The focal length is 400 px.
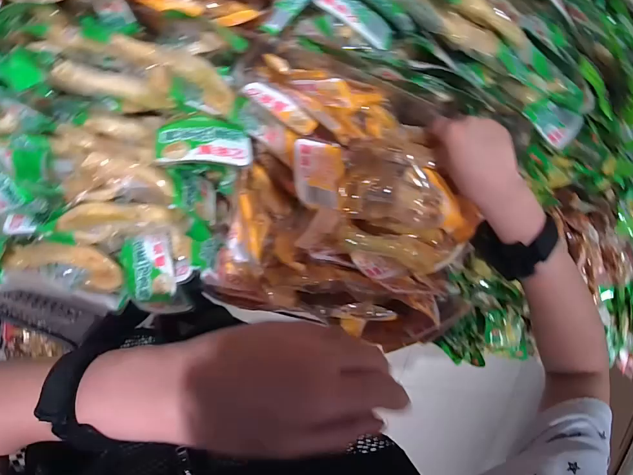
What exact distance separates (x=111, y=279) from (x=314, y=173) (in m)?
0.210

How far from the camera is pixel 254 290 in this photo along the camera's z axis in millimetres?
375

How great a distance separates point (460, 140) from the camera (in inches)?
13.68

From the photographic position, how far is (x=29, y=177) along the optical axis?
25.3 cm

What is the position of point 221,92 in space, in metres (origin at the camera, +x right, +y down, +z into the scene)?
(-0.075, -0.120, 0.307)

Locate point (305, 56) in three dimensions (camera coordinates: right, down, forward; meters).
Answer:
(-0.004, -0.177, 0.367)

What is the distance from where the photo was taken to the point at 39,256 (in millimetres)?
283

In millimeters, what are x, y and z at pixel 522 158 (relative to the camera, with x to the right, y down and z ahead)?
(262, -84, 439)

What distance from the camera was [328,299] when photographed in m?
0.451

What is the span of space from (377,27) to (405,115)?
147 mm

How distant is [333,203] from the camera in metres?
0.368

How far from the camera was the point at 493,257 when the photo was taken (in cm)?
38.5

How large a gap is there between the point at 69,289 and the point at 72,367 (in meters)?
0.162

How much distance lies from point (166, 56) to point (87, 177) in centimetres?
12.2

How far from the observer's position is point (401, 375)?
1.583m

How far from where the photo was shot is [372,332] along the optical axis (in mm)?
443
